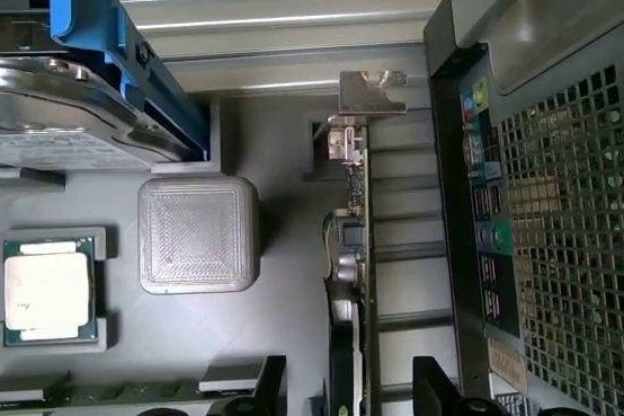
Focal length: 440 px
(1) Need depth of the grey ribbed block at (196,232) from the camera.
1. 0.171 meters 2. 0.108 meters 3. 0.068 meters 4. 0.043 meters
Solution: 2
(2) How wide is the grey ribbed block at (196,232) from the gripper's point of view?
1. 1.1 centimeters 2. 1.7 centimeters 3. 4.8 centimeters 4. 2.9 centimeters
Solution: 4
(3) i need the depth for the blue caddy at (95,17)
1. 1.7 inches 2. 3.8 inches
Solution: 2
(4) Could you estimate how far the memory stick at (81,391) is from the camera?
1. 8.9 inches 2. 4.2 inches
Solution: 1
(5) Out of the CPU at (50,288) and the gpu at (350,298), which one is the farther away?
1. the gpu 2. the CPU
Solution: 2
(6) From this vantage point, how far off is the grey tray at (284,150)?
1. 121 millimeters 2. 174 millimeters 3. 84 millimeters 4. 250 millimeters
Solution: 4
